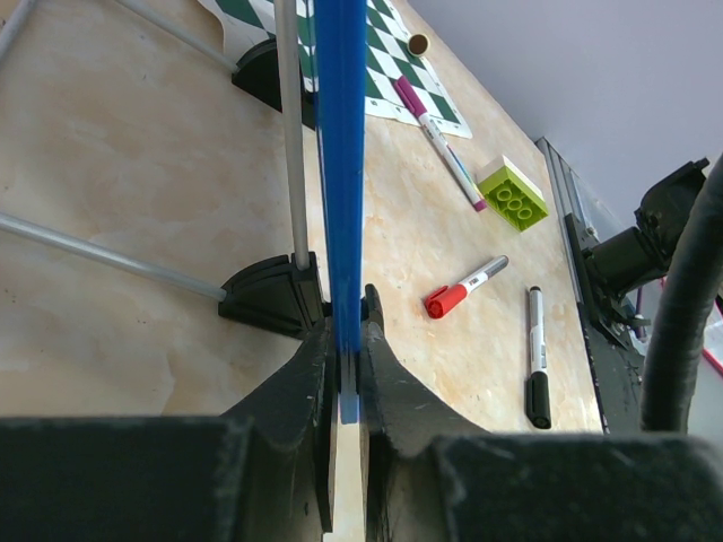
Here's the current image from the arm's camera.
The distance from the camera to the spot at pixel (173, 47) is 250 mm.
Between the spot at pixel (602, 252) and the spot at pixel (519, 487), the lens is nearest to the spot at pixel (519, 487).
The distance of the spot at pixel (173, 47) from the spot at pixel (170, 294) is about 147 mm.
The camera's distance to the spot at pixel (437, 121) is greater than its distance to the spot at pixel (184, 378) by 317 mm.
Looking through the camera, the spot at pixel (481, 218) is about 432 mm away.
The range from the camera to the spot at pixel (170, 294) is 176 mm.
Taking depth into account, the spot at pixel (437, 121) and the spot at pixel (184, 378) are 390 mm apart.
